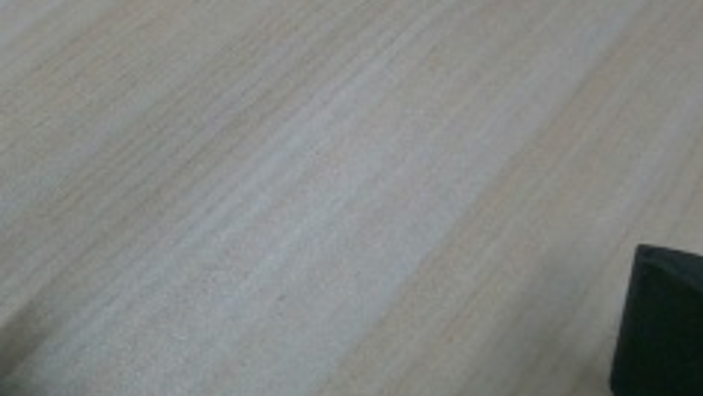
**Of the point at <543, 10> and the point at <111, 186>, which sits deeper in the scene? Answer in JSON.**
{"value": "point at <543, 10>"}

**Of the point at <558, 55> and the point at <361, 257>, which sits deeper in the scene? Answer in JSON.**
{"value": "point at <558, 55>"}

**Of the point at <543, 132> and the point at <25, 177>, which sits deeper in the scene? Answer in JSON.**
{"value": "point at <543, 132>"}

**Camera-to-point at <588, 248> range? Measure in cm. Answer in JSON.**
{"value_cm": 11.7}

